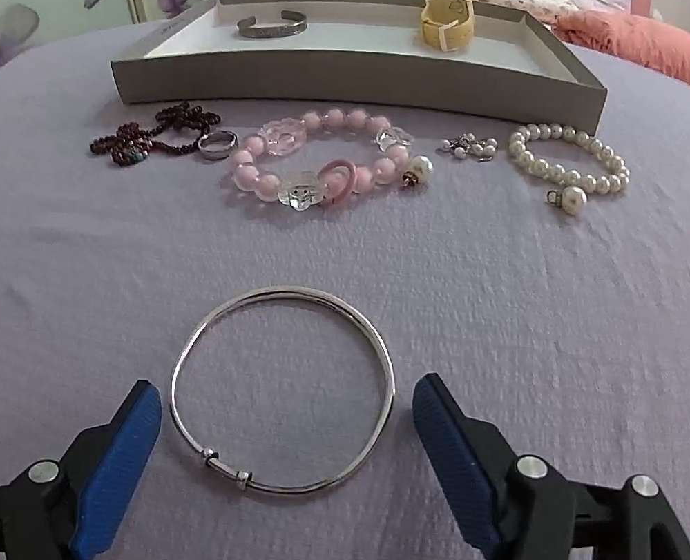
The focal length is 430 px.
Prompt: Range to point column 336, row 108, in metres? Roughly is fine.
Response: about 0.23 metres

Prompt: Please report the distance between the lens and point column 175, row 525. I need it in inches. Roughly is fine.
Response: about 4 inches

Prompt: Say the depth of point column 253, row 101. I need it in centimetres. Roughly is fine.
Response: about 24 centimetres

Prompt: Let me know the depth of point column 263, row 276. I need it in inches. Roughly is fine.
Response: about 6 inches

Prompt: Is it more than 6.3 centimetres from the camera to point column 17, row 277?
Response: yes

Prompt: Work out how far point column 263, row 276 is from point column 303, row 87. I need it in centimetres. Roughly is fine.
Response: about 14 centimetres

